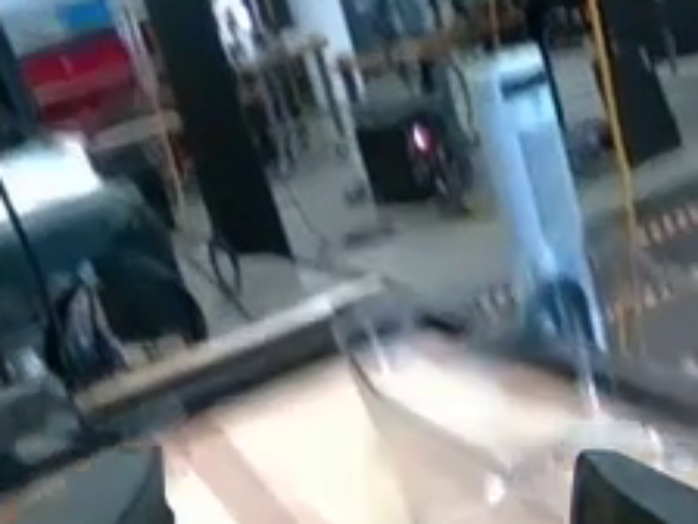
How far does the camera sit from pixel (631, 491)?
3.7 in

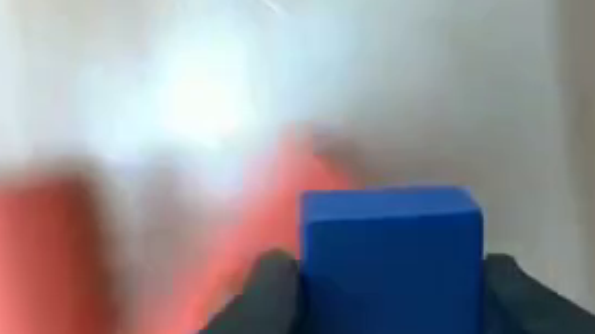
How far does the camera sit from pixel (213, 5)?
6.2 in

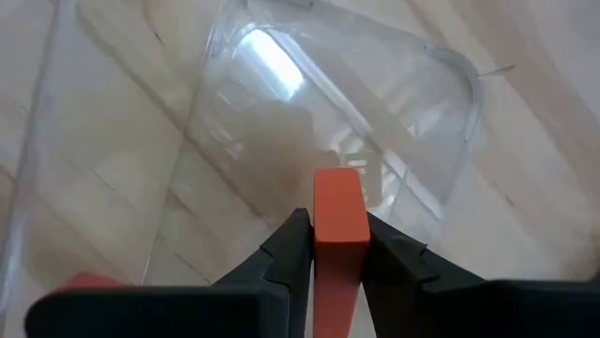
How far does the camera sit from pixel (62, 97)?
5.9 in

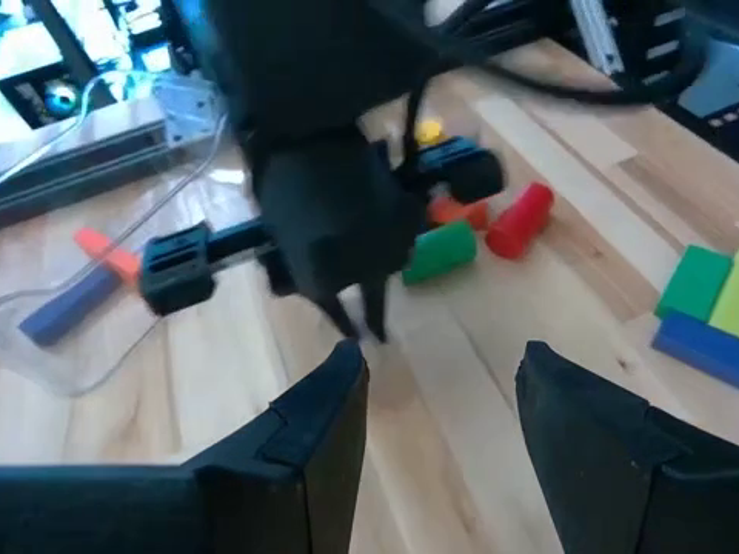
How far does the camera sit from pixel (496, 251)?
14.8 in

